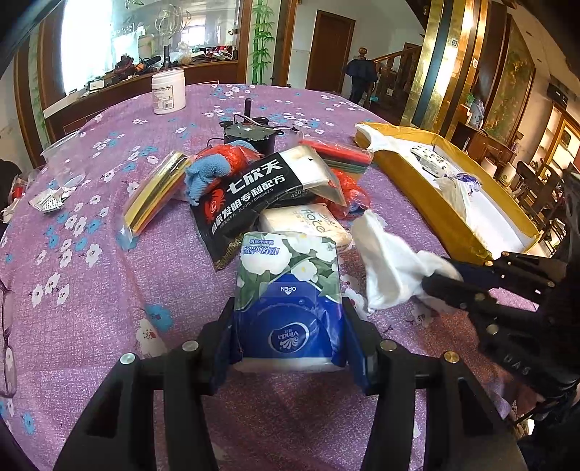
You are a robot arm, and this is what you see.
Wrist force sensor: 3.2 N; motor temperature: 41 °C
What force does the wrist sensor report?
The wrist force sensor reports 3.2 N.
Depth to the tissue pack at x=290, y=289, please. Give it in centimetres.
10.5 centimeters
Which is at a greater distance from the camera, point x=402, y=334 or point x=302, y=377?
point x=402, y=334
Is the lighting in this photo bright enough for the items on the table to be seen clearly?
Yes, the scene is well lit and the items on the table are clearly visible.
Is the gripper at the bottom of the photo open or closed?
Closed around an item
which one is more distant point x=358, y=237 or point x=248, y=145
point x=248, y=145
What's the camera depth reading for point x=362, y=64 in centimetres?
217.7 centimeters
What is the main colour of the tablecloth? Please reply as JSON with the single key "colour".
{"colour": "purple"}
